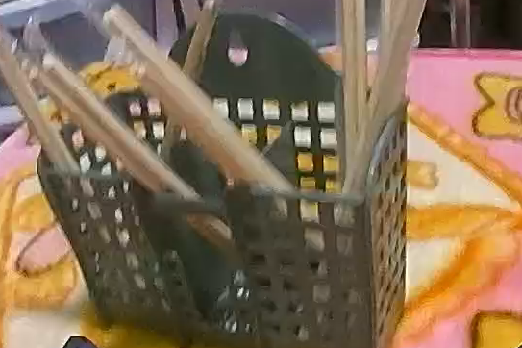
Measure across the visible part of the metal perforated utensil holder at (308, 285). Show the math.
True span ≈ 17.3 cm
Edge pixels: (196, 342), (271, 18)
Span in pixels = √((271 - 196)² + (342 - 18)²) = 333 px
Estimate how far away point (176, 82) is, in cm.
21.0
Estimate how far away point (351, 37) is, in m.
0.251
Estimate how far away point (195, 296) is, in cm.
29.6
